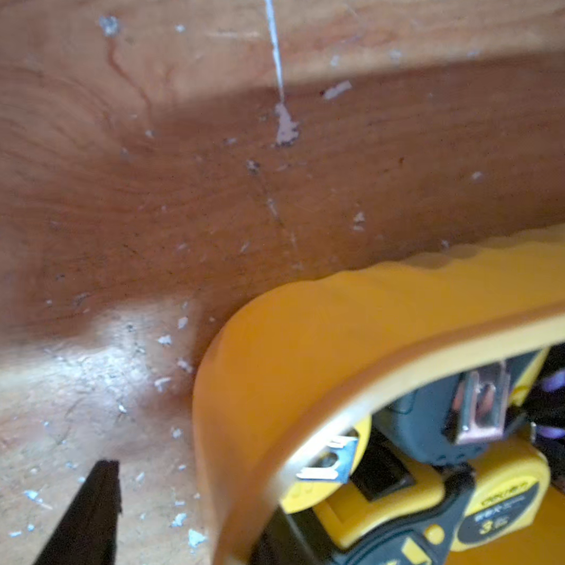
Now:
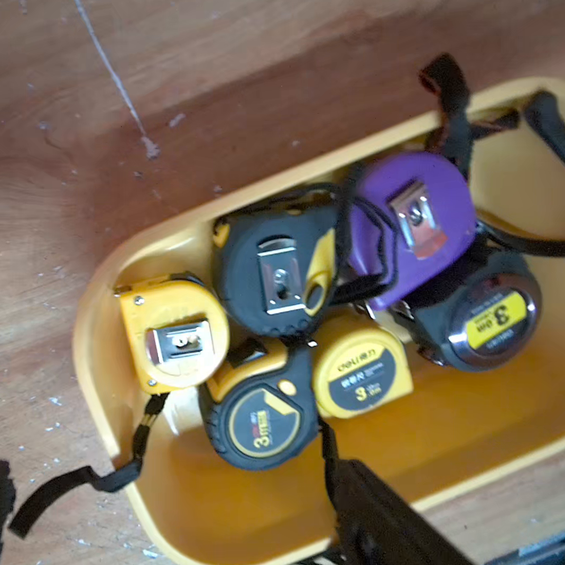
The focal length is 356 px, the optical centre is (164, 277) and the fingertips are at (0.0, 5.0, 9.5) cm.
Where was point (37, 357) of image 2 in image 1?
[15, 431]
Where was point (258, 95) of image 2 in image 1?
[458, 87]
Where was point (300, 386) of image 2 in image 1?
[448, 532]
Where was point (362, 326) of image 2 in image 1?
[527, 454]
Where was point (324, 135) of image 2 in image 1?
[513, 173]
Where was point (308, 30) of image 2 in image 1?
[556, 6]
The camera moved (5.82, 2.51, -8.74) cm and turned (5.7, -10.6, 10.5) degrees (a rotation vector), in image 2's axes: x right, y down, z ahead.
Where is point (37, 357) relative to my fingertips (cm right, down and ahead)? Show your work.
Same point in image 1: (15, 431)
Lens distortion: small
Corrected for the turn = (15, 431) rotated by (-5.7, 10.6, -10.5) degrees = (115, 485)
Disparity in y = 485 - 357 = 128 px
Pixels from centre = 485 - 277 = 208 px
Depth = (focal length * move down - pixels from centre * move ahead) / disparity = (356 * 2.51 - 208 * (-8.74)) / 128 = (893.56 - (-1817.92)) / 128 = 2711.48 / 128 = 21.2 cm
Right of the camera: about -7.6 cm
Down from the camera: about 4.5 cm
From the fingertips = (right, down, depth) - fingertips = (-7.6, 4.5, 21.2) - (0.0, 5.0, 9.5) = (-7.6, -0.5, 11.7) cm
Is that point where the fingertips would close? no
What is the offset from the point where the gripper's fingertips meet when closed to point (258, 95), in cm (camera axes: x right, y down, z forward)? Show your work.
Same point in image 1: (458, 87)
Lens distortion: small
Corrected for the turn = (458, 87) rotated by (-5.7, 10.6, -10.5) degrees = (521, 40)
Disparity in x = 521 - 258 = 263 px
Pixels from centre = 521 - 164 = 357 px
Depth = (focal length * move right - pixels from centre * move ahead) / disparity = (356 * 5.82 - 357 * (-8.74)) / 263 = (2071.92 - (-3120.18)) / 263 = 5192.1 / 263 = 19.7 cm
Right of the camera: about 5.2 cm
Down from the camera: about -9.5 cm
From the fingertips = (right, down, depth) - fingertips = (5.2, -9.5, 19.7) - (0.0, 5.0, 9.5) = (5.2, -14.5, 10.2) cm
Is that point where the fingertips would close? no
